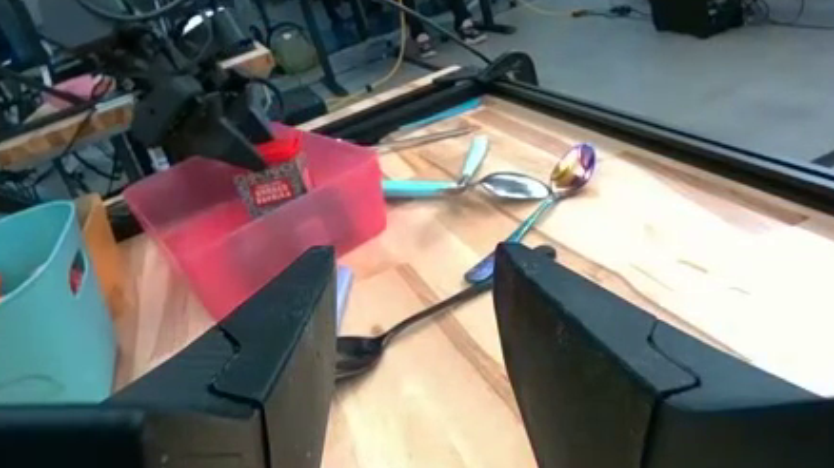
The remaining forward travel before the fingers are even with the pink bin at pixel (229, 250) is 31.4 cm.
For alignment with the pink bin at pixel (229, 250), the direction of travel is left.
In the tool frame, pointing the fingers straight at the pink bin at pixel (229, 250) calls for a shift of 11.4 cm to the left and 15.9 cm down.
